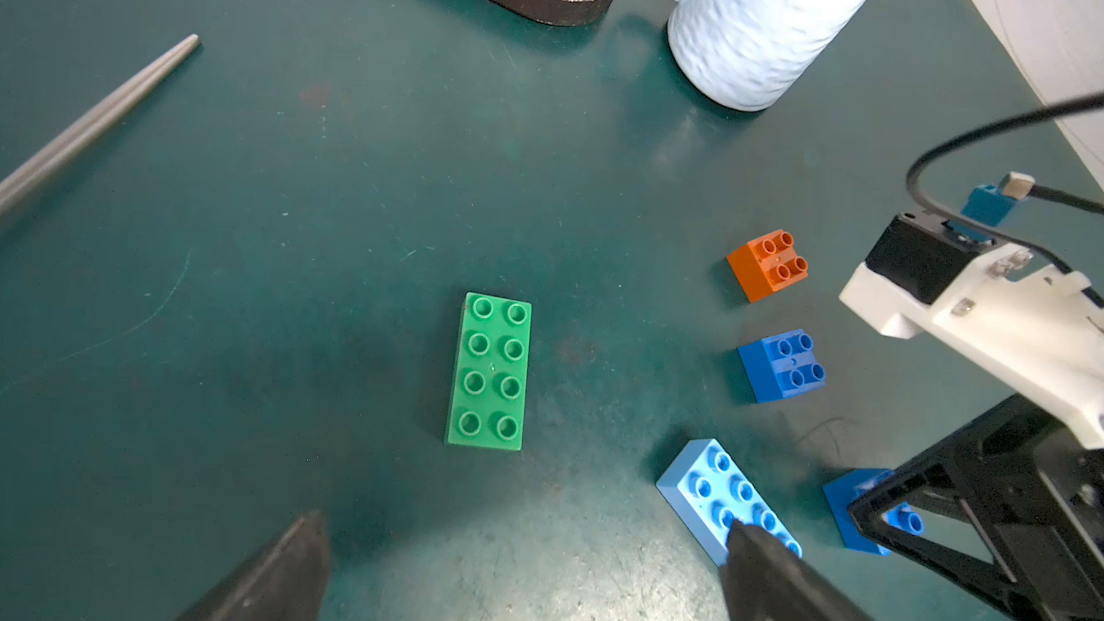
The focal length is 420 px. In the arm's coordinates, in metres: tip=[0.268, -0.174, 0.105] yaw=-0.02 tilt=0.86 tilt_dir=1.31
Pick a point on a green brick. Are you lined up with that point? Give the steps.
Green brick: pixel (492, 339)
Going straight down, the gripper lands at: (467, 517)
Error right in the picture: about 0.006 m
Error up in the picture: about 0.070 m
Picture right, in the arm's axes = (cos(yaw), sin(yaw)) = (cos(-0.02), sin(-0.02)) = (1.000, -0.020)
Picture up, in the arm's axes = (-sin(yaw), cos(yaw)) = (0.020, 1.000)
Move = error right * picture right + error up * picture up = 0.006 * (1.000, -0.020) + 0.070 * (0.020, 1.000) = (0.007, 0.070) m
Goal = tip + move = (0.268, -0.174) + (0.007, 0.070) = (0.275, -0.104) m
Distance to move = sqrt(0.007^2 + 0.070^2) = 0.070 m
Lined up (within 0.02 m)? 0.070 >= 0.02, so no
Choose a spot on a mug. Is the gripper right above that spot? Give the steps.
Mug: pixel (767, 3)
Going straight down, the gripper lands at: (467, 517)
Error right in the picture: about 0.155 m
Error up in the picture: about 0.261 m
Picture right, in the arm's axes = (cos(yaw), sin(yaw)) = (cos(-0.02), sin(-0.02)) = (1.000, -0.020)
Picture up, in the arm's axes = (-sin(yaw), cos(yaw)) = (0.020, 1.000)
Move = error right * picture right + error up * picture up = 0.155 * (1.000, -0.020) + 0.261 * (0.020, 1.000) = (0.160, 0.258) m
Goal = tip + move = (0.268, -0.174) + (0.160, 0.258) = (0.428, 0.084) m
Distance to move = sqrt(0.160^2 + 0.258^2) = 0.304 m
Lined up (within 0.02 m)? 0.304 >= 0.02, so no
